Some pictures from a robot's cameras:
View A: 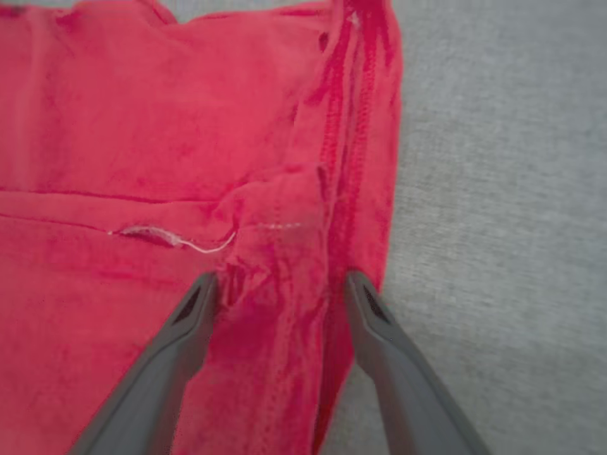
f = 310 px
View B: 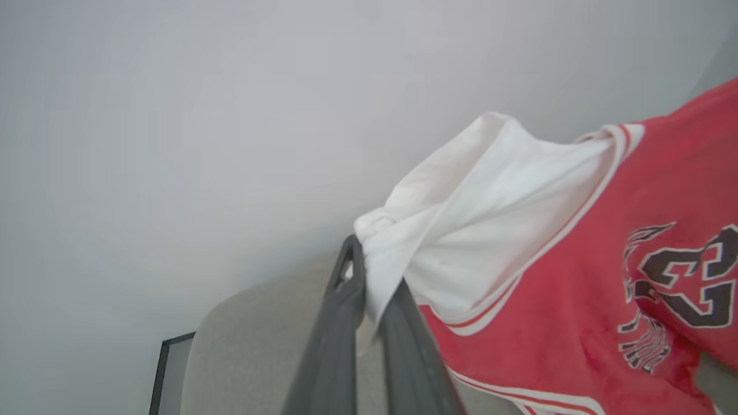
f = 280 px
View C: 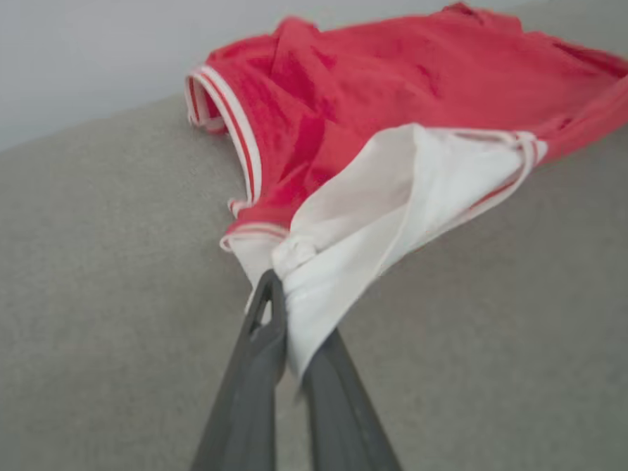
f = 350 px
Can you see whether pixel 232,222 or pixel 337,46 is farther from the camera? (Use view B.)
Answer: Pixel 232,222
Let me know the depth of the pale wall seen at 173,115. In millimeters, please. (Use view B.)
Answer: 367 mm
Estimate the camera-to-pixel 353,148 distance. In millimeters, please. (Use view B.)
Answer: 442 mm
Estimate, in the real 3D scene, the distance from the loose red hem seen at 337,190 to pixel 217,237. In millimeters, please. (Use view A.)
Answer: 45 mm
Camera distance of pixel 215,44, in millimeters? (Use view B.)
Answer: 317 mm
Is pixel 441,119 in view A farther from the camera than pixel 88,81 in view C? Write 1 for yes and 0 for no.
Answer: 0
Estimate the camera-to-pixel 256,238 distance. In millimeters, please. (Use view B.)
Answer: 560 mm
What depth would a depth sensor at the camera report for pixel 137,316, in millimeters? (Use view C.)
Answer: 237 mm
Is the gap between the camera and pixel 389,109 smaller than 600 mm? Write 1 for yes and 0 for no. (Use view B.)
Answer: 1
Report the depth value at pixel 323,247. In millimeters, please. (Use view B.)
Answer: 600 mm
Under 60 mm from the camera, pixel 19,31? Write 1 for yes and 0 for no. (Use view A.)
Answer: 0
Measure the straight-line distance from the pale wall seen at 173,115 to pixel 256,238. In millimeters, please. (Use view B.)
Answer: 272 mm
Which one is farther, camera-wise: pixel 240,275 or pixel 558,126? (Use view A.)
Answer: Pixel 558,126
